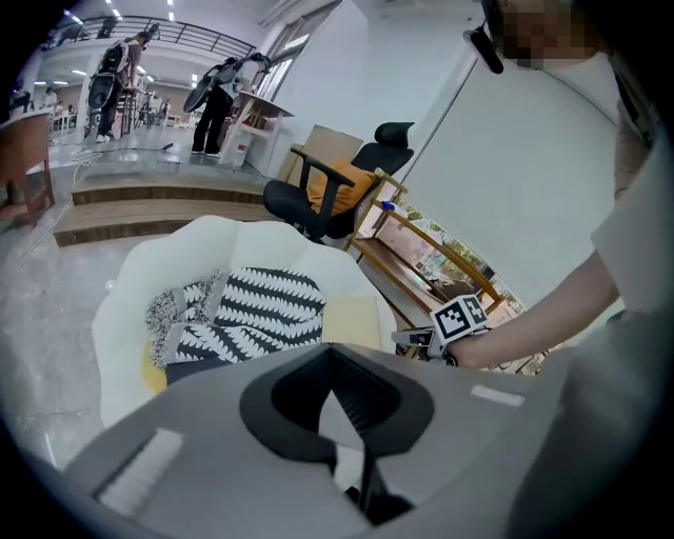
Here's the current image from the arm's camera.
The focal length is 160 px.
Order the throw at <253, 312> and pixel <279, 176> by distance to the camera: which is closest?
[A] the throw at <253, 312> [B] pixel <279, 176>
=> A
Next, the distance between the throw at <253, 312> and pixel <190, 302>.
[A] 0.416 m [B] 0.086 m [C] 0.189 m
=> C
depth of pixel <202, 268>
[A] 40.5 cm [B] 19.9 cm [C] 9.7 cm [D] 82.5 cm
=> A
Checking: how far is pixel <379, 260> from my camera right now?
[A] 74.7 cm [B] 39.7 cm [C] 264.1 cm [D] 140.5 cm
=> A
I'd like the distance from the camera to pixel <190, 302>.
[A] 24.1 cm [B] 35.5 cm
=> B
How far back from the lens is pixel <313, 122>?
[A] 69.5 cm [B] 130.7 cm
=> B
